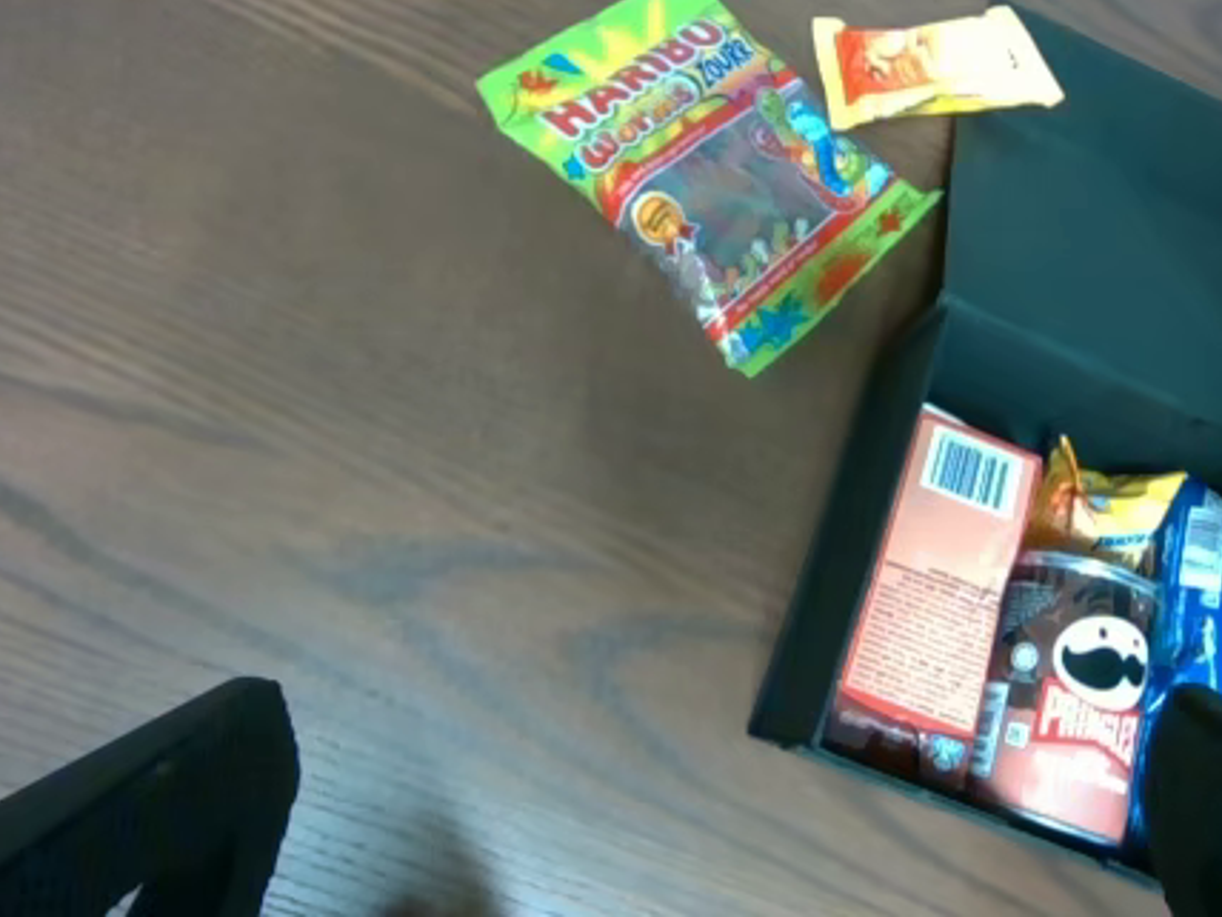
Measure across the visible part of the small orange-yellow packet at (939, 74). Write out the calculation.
True size: about 4.6 cm
Opposite edges: (934, 24), (944, 112)
Size in pixels = sqrt((944 - 934)^2 + (112 - 24)^2) = 89 px
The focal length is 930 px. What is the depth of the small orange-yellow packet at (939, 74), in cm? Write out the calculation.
Depth = focal length * true size / size in pixels = 930 * 4.6 / 89 = 48.1 cm
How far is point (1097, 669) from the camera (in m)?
0.35
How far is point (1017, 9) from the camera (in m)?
0.52
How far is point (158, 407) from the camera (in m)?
0.38
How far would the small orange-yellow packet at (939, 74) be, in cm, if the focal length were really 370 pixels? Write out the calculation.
Depth = focal length * true size / size in pixels = 370 * 4.6 / 89 = 19.1 cm
